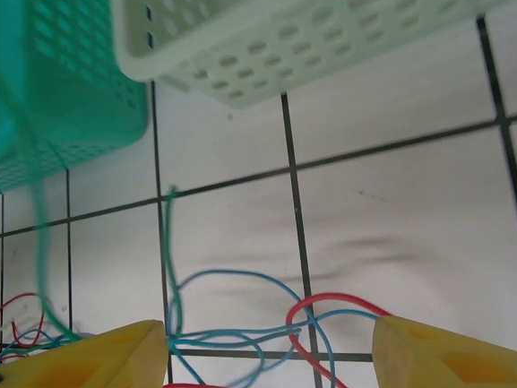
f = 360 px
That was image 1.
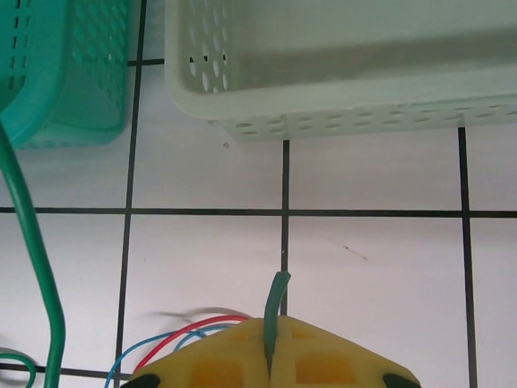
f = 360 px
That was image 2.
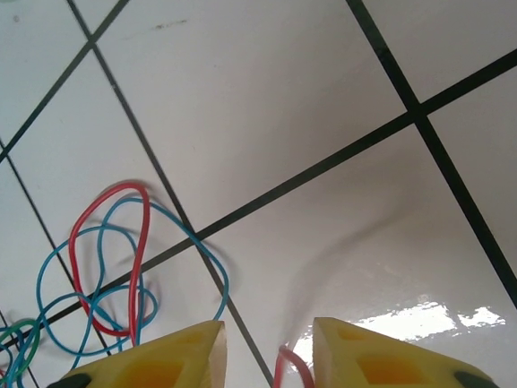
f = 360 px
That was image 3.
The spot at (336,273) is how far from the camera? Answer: ~12.7 cm
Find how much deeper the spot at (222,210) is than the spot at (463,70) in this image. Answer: ~4.7 cm
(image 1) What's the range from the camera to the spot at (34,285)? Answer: ~30.0 cm
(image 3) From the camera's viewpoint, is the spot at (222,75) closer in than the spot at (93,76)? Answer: Yes
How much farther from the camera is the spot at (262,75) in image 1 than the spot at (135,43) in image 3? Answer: 2.7 cm
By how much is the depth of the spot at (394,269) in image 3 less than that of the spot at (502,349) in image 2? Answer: 6.2 cm
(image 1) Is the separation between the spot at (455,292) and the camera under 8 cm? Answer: No
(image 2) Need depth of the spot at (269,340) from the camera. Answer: ~7.4 cm
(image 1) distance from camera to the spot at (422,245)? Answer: ~16.2 cm
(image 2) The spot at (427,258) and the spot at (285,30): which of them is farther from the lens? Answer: The spot at (285,30)
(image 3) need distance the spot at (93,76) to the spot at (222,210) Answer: ~8.8 cm
